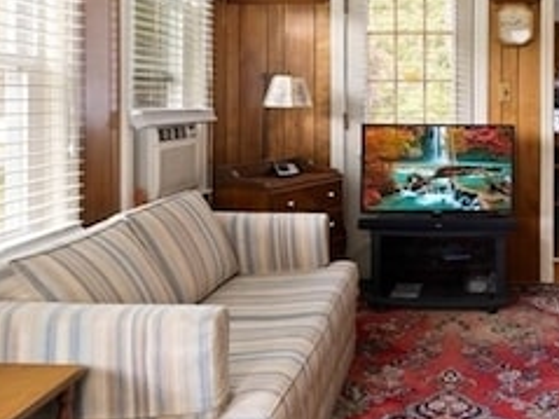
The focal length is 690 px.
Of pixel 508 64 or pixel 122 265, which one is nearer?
pixel 122 265

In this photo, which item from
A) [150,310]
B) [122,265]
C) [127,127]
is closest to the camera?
[150,310]

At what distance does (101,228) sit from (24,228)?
0.83 ft

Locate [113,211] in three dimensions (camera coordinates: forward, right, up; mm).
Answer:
(3508, -735, 6)

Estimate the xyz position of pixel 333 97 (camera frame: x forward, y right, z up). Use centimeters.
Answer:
(488, 39, 80)

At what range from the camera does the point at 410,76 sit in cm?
473

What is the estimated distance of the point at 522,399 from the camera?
298cm

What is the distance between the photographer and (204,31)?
4568mm

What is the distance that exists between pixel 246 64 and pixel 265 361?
3.09 m

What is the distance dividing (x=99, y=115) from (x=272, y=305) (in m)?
1.16

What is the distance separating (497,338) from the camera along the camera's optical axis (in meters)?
3.76

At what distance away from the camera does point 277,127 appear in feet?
16.5

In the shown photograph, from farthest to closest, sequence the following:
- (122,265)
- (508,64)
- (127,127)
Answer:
(508,64), (127,127), (122,265)

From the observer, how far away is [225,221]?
12.0ft

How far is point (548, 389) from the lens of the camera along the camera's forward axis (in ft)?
10.0

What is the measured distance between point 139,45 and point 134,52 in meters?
0.11

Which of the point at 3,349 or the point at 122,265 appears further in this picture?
the point at 122,265

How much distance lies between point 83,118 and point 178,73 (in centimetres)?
118

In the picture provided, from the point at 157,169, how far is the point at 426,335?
5.65 ft

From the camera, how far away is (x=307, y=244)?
3.52m

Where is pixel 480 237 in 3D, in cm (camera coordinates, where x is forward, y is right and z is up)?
(438, 132, -19)

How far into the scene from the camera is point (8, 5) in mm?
2656
